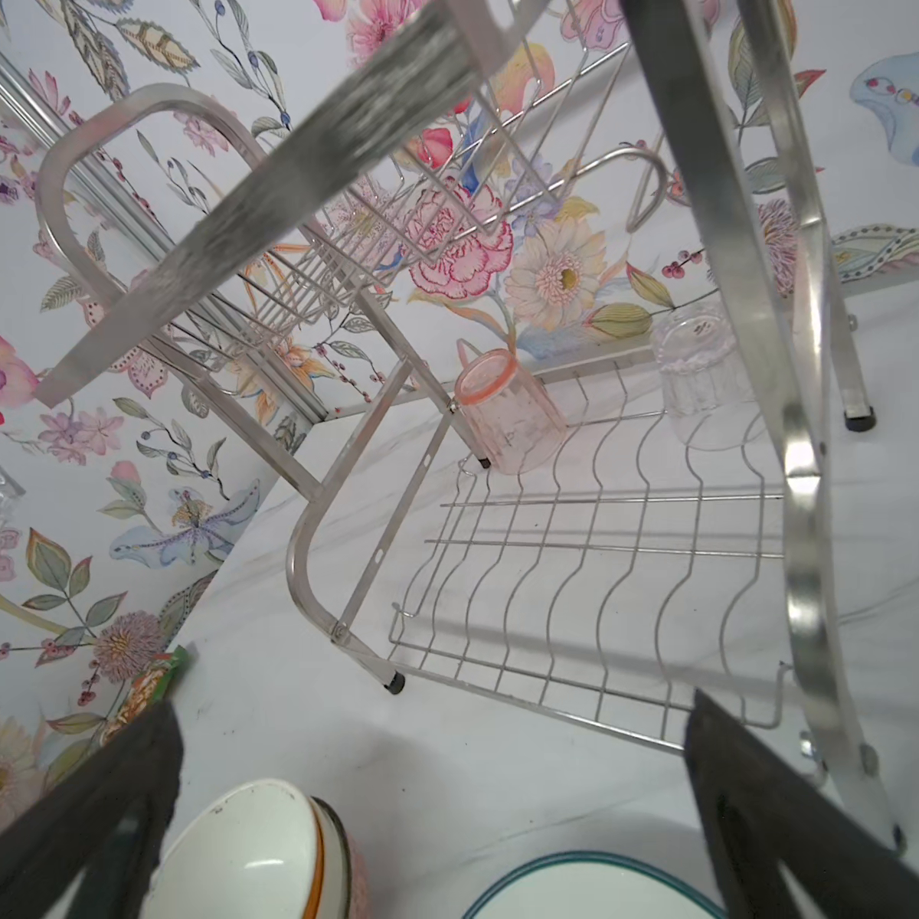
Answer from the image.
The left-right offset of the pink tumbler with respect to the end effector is 6.9 cm to the right.
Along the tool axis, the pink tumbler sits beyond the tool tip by 30.2 cm.
